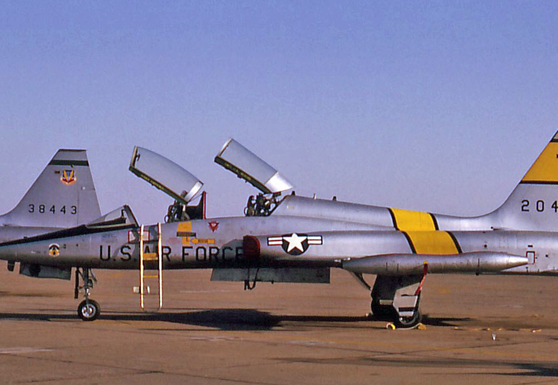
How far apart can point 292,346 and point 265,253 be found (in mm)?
3808

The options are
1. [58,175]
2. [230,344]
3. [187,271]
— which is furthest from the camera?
[187,271]

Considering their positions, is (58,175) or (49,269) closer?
(49,269)

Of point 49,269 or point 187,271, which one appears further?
point 187,271

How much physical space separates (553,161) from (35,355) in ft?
39.4

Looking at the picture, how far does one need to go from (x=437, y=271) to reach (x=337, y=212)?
261 centimetres

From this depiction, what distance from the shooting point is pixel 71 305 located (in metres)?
24.2

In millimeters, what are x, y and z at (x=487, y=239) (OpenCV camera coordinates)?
(4245, 950, 18624)

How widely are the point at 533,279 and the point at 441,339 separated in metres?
29.5

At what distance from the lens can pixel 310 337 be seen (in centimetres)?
1578

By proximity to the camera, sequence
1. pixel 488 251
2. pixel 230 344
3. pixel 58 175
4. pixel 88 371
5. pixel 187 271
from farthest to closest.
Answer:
pixel 187 271 > pixel 58 175 > pixel 488 251 > pixel 230 344 > pixel 88 371

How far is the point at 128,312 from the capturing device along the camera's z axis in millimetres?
21257

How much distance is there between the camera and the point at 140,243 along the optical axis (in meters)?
18.0

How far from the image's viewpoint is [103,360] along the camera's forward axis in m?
12.3

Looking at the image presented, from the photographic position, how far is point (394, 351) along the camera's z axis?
13610 mm

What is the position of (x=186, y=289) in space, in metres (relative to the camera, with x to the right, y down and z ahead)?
(-3.27, 3.42, 32.65)

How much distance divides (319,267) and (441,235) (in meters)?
2.57

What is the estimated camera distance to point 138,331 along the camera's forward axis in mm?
16369

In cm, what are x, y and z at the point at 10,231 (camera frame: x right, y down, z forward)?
(-866, 126, 3001)

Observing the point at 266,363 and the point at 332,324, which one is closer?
the point at 266,363

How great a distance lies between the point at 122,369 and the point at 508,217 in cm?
1093

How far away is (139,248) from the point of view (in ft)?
59.2

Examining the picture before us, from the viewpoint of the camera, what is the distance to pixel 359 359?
12677 millimetres
